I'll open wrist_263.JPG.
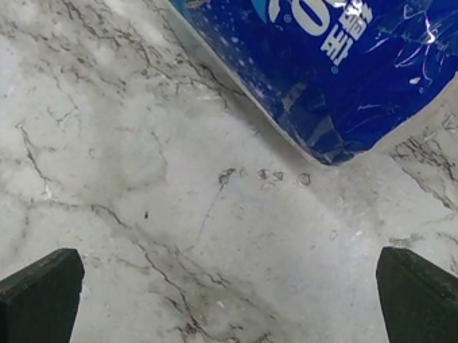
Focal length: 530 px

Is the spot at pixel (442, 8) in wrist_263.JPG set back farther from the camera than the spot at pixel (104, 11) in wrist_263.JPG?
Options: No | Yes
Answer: No
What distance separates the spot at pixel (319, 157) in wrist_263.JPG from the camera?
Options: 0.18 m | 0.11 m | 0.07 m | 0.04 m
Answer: 0.18 m
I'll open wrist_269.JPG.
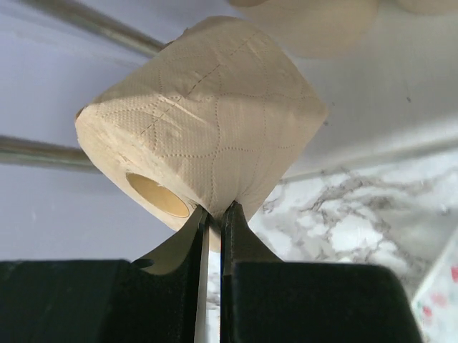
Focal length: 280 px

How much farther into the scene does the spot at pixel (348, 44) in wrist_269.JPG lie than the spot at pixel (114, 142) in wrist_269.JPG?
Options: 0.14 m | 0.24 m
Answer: 0.14 m
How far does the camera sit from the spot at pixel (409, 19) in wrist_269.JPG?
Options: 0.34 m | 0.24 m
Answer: 0.24 m
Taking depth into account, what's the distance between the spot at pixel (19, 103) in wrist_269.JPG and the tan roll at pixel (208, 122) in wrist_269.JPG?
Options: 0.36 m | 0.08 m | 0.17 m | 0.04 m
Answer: 0.36 m
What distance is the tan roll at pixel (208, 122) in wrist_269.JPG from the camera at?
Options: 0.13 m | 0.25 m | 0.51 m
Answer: 0.13 m
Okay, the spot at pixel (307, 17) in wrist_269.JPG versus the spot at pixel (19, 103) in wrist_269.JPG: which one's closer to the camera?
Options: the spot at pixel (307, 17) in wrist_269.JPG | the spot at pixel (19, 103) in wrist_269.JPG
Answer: the spot at pixel (307, 17) in wrist_269.JPG
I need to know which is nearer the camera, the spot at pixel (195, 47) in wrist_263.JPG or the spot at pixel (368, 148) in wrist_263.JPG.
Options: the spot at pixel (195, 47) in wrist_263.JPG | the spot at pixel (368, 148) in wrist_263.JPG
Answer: the spot at pixel (368, 148) in wrist_263.JPG
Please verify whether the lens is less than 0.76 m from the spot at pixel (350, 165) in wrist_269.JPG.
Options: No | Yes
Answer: Yes
